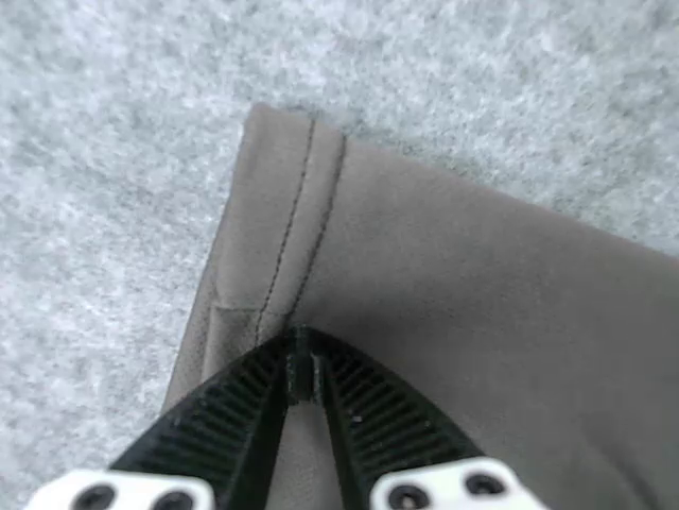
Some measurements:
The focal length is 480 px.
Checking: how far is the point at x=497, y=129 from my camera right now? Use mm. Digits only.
109
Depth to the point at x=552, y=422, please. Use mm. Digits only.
125
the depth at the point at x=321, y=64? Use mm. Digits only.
104
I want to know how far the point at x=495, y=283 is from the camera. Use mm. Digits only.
114
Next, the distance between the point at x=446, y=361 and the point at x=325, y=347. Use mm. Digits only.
32
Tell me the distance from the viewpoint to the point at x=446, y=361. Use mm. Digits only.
120
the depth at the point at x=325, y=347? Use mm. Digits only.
110
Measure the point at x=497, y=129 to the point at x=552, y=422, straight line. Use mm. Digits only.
76
